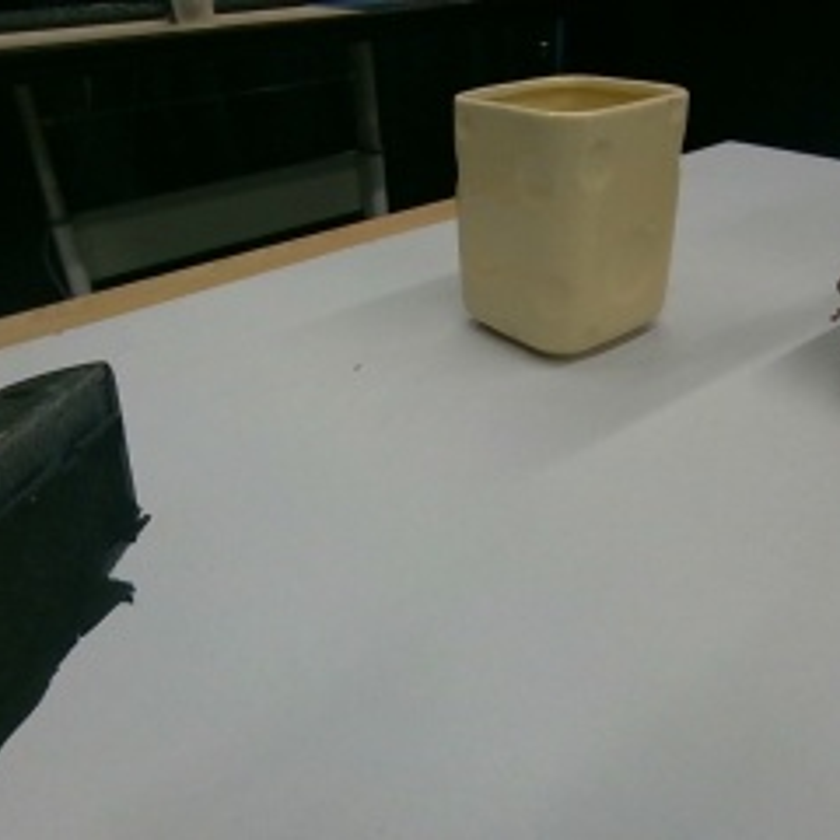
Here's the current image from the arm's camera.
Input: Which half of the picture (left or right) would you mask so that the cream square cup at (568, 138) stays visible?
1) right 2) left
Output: 2
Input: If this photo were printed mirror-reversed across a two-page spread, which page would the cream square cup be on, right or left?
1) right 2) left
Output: 2
